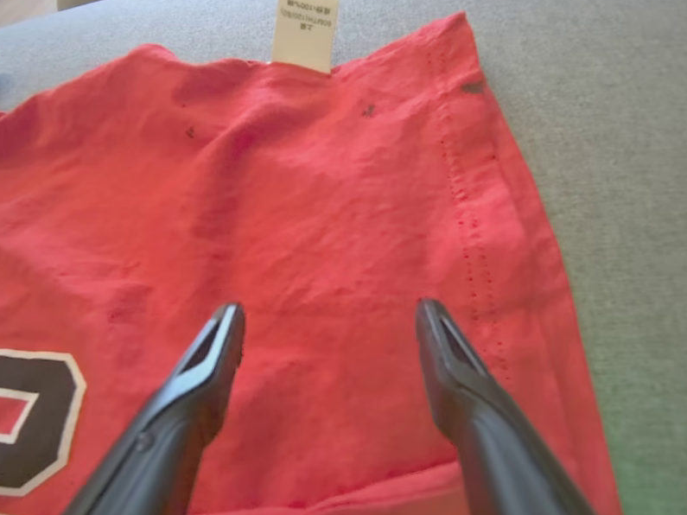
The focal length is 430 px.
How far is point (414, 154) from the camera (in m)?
0.14
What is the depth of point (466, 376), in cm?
8.0
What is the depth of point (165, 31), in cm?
24.6
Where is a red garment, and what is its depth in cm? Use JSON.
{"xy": [28, 252], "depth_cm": 14.9}
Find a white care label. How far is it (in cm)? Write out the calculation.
Position in the image: (308, 10)
Opposite edges: (275, 27), (334, 34)
Apparent size = √((334 - 275)² + (34 - 27)²) = 59 px
Physical size ≈ 2.4 cm
Distance from the camera = focal length × physical size / apparent size = 430 × 2.4 / 59 = 17.5 cm
